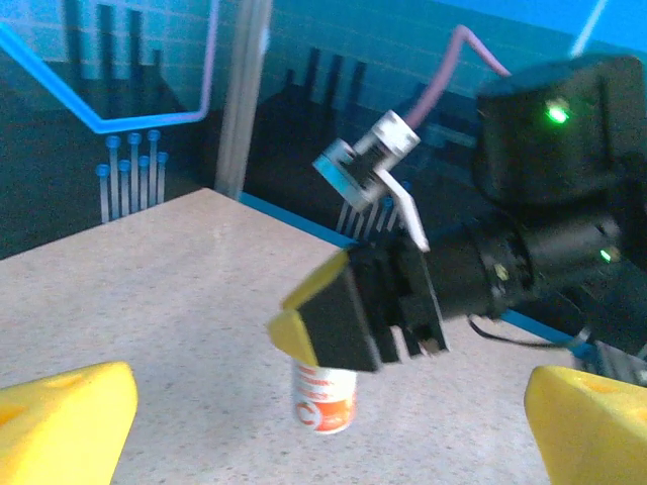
1. Not the pixel distance, the real one: how far is the spot at (10, 348) from the spot at (358, 124)?
approximately 56.6 cm
2. Estimate the camera's range to the spot at (337, 106).
approximately 68.8 cm
3. From this vantage point, how far off is the spot at (86, 349)?
approximately 39.5 cm
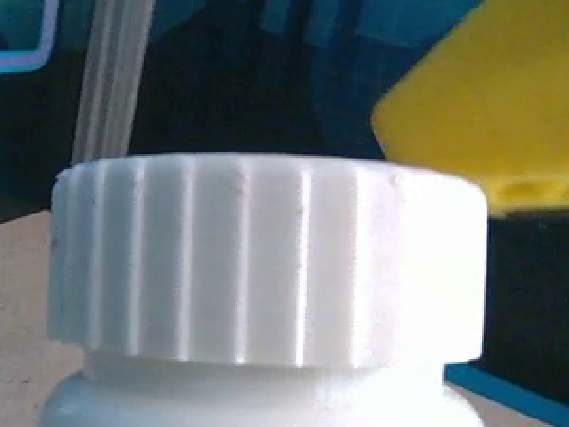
4. Not the pixel distance, the real one: how far is the spot at (454, 78) from the spot at (205, 23)?
approximately 58.0 cm
5. Estimate the camera's range to the spot at (205, 23).
approximately 69.2 cm
6. From this vantage point, how far off is the spot at (505, 143)?
approximately 13.8 cm
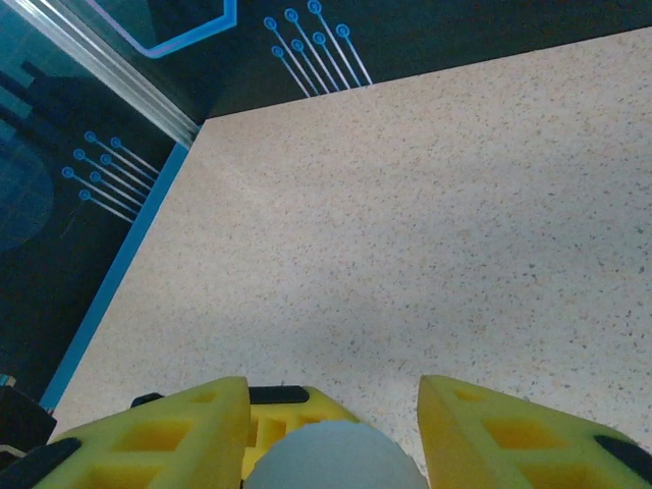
7. Not the pixel distance, the real one: how far is the spot at (69, 68) from the spot at (40, 278)?
approximately 34.4 cm
8. Estimate the camera's range to the spot at (382, 282).
approximately 39.4 cm
9. From this vantage point, how far off is the spot at (91, 144)?
approximately 67.9 cm
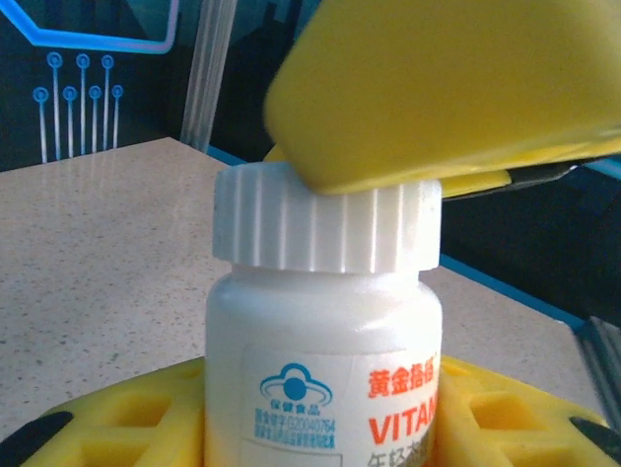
10. Not the pixel distance, the real one: how far is the spot at (46, 272) from the spot at (307, 432)?
approximately 35.9 cm
11. Estimate the camera's range to the spot at (307, 432).
approximately 5.5 cm
12. From this vantage point, how far off is the spot at (36, 56)?
approximately 42.0 cm
